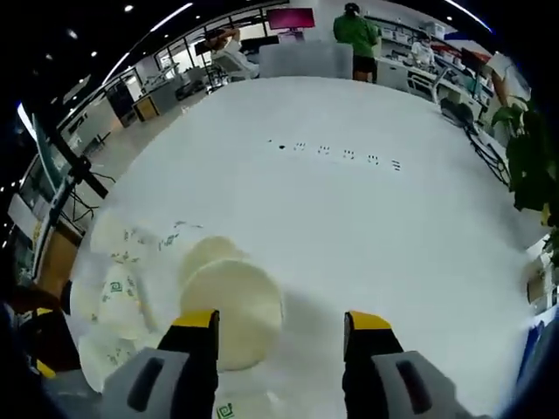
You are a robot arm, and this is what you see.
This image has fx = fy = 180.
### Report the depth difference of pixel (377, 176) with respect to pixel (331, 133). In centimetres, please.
-7.3 cm

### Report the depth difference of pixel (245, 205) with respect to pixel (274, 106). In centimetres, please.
-18.0 cm

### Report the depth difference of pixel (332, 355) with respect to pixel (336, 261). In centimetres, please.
-5.2 cm

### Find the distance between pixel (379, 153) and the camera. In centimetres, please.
27.2 cm

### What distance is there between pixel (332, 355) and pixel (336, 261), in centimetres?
10.0 cm

